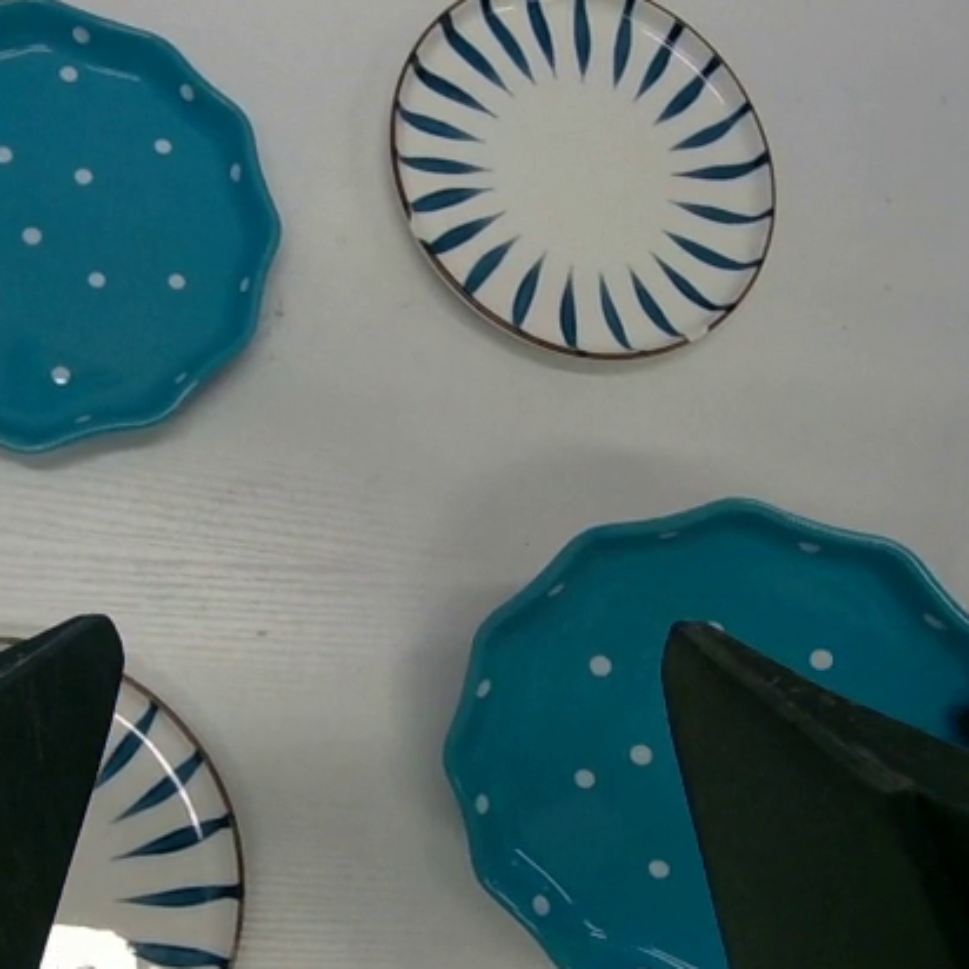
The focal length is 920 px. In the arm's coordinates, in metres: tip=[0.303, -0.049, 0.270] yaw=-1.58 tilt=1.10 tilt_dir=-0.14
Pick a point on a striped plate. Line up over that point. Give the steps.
Striped plate: pixel (144, 934)
Spot straight below the gripper: (262, 684)
Error right in the image ≈ -0.042 m
Error up in the image ≈ -0.098 m
Image right, in the arm's axes = (cos(yaw), sin(yaw)) = (cos(-1.58), sin(-1.58)) = (-0.009, -1.000)
Image up, in the arm's axes = (-sin(yaw), cos(yaw)) = (1.000, -0.009)
Move = error right * image right + error up * image up = -0.042 * (-0.009, -1.000) + (-0.098) * (1.000, -0.009) = (-0.098, 0.043) m
New position = tip + move = (0.303, -0.049) + (-0.098, 0.043) = (0.205, -0.006) m
Length of the move = sqrt((-0.098)^2 + 0.043^2) = 0.107 m
Lined up before the move (within 0.02 m)? 0.107 >= 0.02, so no
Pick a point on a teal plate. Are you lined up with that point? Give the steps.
Teal plate: pixel (563, 774)
Spot straight below the gripper: (262, 684)
Error right in the image ≈ 0.105 m
Error up in the image ≈ -0.034 m
Image right, in the arm's axes = (cos(yaw), sin(yaw)) = (cos(-1.58), sin(-1.58)) = (-0.009, -1.000)
Image up, in the arm's axes = (-sin(yaw), cos(yaw)) = (1.000, -0.009)
Move = error right * image right + error up * image up = 0.105 * (-0.009, -1.000) + (-0.034) * (1.000, -0.009) = (-0.035, -0.105) m
New position = tip + move = (0.303, -0.049) + (-0.035, -0.105) = (0.268, -0.154) m
Length of the move = sqrt((-0.035)^2 + (-0.105)^2) = 0.111 m
Lined up (within 0.02 m)? 0.111 >= 0.02, so no
